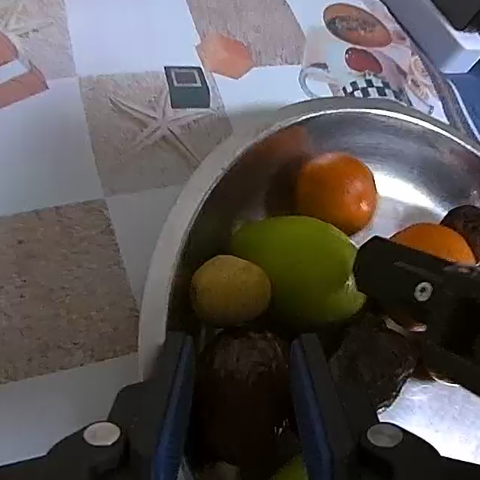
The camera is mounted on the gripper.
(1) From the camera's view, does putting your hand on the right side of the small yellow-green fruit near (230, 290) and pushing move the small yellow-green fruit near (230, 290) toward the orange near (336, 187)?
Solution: no
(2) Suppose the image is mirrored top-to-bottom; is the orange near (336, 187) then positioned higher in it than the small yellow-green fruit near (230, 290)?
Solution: no
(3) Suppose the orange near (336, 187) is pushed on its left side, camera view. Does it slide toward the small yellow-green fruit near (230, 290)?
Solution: no
